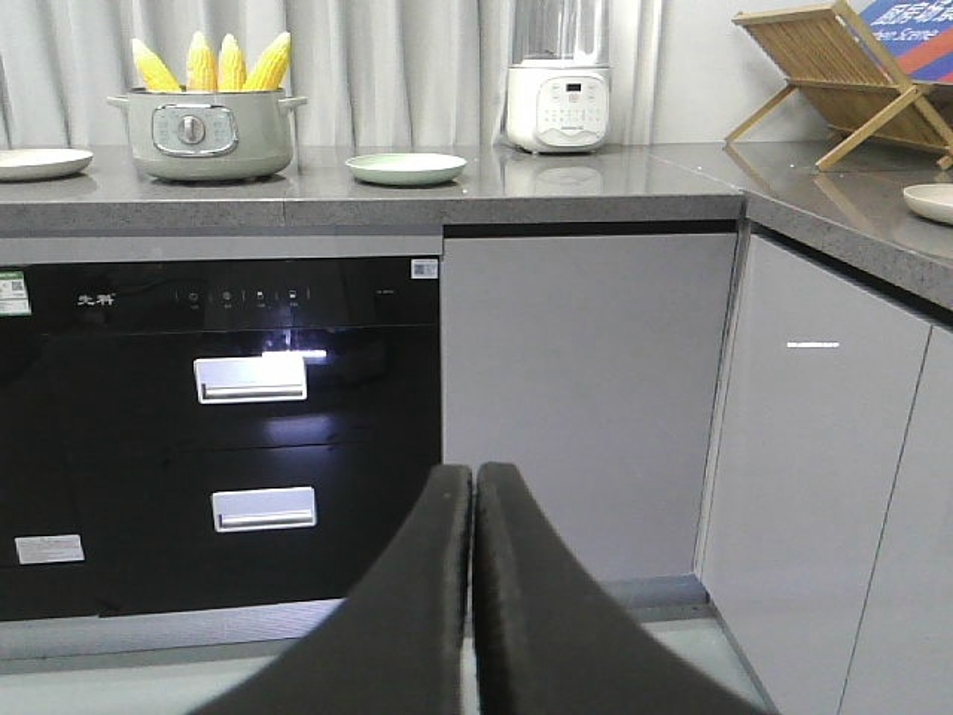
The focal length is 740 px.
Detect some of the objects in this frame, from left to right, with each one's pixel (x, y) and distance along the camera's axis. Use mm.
white plate: [15, 164]; 1250 mm
yellow corn cob: [152, 70]; 1189 mm
gray-green cooking pot: [173, 136]; 1096 mm
yellow corn cob: [201, 67]; 1244 mm
yellow corn cob: [233, 73]; 1252 mm
yellow corn cob: [268, 72]; 1193 mm
white blender: [559, 73]; 1417 mm
wooden slatted rack: [827, 52]; 1382 mm

